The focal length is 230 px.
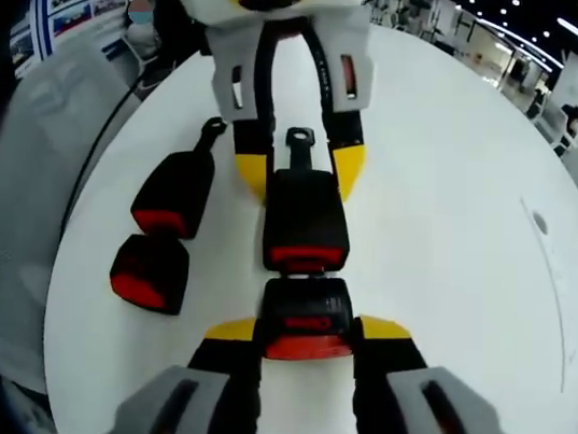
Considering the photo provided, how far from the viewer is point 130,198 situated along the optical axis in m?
0.18

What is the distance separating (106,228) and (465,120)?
539 millimetres

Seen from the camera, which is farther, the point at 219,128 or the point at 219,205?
the point at 219,128

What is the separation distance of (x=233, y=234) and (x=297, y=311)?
0.08 metres

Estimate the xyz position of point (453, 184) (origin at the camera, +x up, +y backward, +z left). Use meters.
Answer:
(0.035, -0.199, -0.178)

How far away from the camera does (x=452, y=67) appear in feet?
1.86

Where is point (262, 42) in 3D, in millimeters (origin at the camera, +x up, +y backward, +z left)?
(96, -99, 16)

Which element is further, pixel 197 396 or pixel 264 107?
pixel 264 107

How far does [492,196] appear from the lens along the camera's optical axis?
0.20m

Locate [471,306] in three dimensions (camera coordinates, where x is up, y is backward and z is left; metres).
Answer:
(-0.073, -0.129, -0.146)

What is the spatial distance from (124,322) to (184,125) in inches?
8.58

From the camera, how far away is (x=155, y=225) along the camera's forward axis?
0.14m

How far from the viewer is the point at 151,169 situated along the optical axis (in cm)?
19.6

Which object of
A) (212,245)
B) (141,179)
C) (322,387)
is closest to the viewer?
(322,387)

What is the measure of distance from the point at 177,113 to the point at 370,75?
0.25 meters

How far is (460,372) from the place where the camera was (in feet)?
0.33

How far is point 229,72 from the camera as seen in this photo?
4.27 inches

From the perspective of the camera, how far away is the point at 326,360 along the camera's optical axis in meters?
0.12

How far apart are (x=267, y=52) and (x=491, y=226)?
0.849 ft

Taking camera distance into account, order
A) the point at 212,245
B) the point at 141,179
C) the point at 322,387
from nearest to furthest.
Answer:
the point at 322,387 < the point at 212,245 < the point at 141,179

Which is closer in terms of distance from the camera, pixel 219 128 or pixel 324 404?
pixel 324 404

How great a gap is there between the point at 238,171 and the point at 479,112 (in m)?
0.53

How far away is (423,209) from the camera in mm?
179
